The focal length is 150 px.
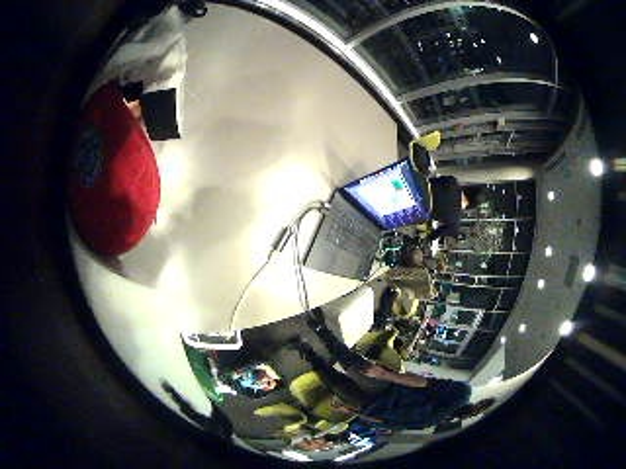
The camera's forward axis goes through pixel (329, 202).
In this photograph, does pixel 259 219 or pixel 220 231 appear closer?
pixel 220 231

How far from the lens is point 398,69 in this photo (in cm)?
189.9

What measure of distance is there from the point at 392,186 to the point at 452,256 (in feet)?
20.477

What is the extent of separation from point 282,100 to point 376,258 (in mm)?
712

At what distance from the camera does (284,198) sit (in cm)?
35.3

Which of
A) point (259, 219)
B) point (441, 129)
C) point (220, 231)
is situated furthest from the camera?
point (441, 129)

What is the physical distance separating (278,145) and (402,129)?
3122mm

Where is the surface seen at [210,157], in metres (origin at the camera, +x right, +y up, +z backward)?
(-0.243, 0.078, -0.234)

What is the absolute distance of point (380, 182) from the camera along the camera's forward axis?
411 millimetres

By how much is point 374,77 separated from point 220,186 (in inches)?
83.09

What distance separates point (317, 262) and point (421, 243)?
1369mm

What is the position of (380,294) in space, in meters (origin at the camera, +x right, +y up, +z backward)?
(0.776, -1.565, -2.001)

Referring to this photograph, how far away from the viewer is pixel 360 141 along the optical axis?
1.898ft

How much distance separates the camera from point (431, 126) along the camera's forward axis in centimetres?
244.1

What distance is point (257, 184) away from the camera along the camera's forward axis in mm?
305

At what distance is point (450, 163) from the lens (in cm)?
383.2

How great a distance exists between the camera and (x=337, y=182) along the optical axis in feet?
1.576

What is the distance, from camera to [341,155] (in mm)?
497

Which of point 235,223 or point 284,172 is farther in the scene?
point 284,172

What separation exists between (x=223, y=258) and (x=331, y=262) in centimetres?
30.2

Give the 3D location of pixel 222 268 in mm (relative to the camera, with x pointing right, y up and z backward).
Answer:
(-229, -151, -239)

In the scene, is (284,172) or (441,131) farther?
(441,131)

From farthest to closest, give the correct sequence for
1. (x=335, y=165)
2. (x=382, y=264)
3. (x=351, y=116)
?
(x=382, y=264)
(x=351, y=116)
(x=335, y=165)
